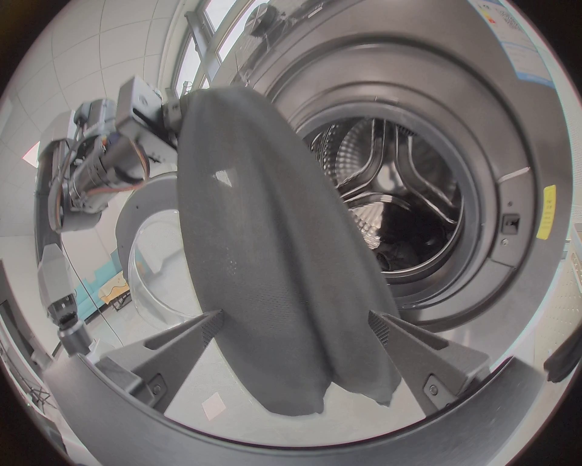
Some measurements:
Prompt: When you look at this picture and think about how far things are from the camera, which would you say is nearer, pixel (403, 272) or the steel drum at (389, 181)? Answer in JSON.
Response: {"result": "pixel (403, 272)"}

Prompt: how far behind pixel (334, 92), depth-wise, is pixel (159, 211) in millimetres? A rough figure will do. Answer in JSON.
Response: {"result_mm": 144}

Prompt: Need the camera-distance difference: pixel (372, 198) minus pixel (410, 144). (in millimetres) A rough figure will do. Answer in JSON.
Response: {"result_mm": 145}

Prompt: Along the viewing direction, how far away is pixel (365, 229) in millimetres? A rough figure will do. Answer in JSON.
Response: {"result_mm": 538}

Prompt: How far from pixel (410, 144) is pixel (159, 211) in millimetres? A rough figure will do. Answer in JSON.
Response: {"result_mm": 613}

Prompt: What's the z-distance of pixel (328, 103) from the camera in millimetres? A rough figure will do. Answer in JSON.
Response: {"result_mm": 149}

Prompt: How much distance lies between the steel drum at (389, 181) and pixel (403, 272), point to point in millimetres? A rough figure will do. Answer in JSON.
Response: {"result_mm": 257}

